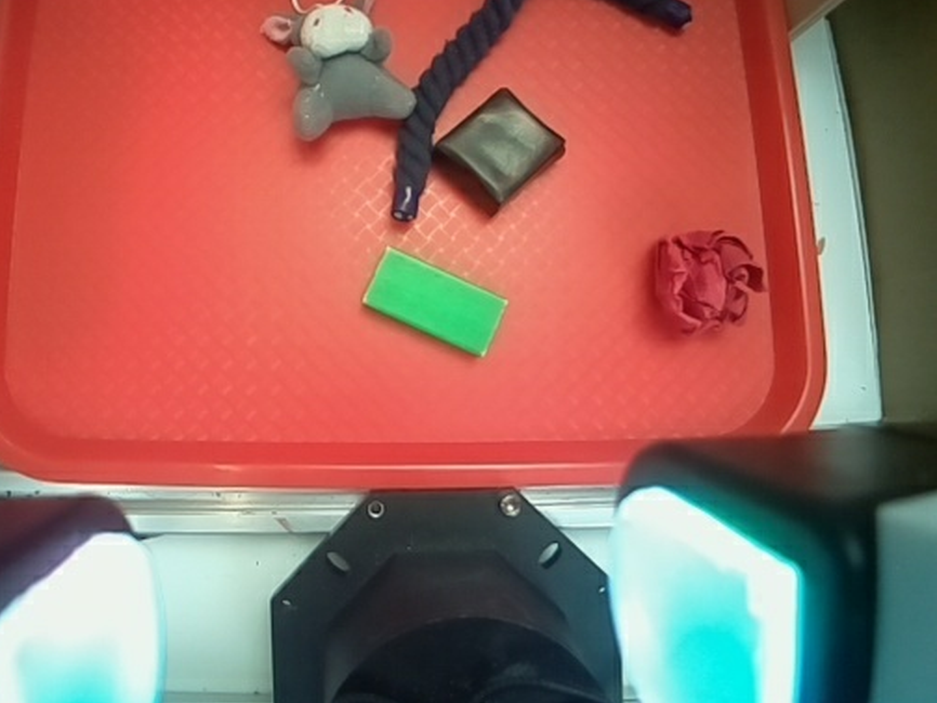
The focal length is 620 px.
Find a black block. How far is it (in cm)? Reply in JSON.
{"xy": [501, 147], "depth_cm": 28.6}
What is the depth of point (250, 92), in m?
0.30
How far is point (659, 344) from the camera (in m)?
0.30
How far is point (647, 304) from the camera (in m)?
0.30
